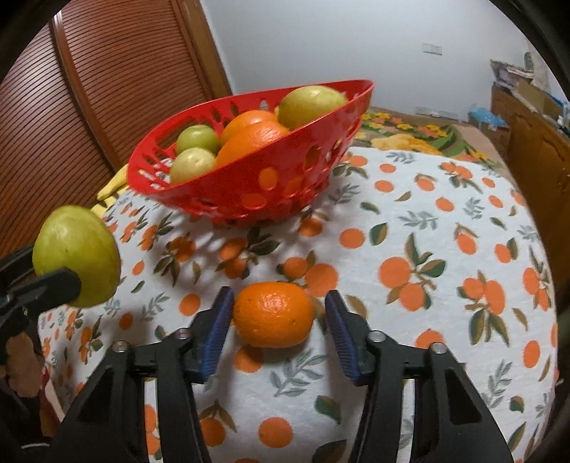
The distance from the camera to the spot at pixel 377,231 exceeds that to the small orange at 273,314 by 7 centimeters.
Looking at the spot at pixel 340,324 and the spot at pixel 209,302, the camera sits closer to the spot at pixel 340,324.
From where the picture was taken, the spot at pixel 224,61 is about 167 centimeters away.
The distance between the lens and the spot at pixel 128,320 is 16 centimeters.
Measured from the camera, the farther of the spot at pixel 307,65 and the spot at pixel 279,401 is the spot at pixel 307,65.
The spot at pixel 340,324 and the small orange at 273,314 are 3 centimeters apart.
Measured point to point, the spot at pixel 377,231 and the spot at pixel 307,65 are 205 centimeters apart.
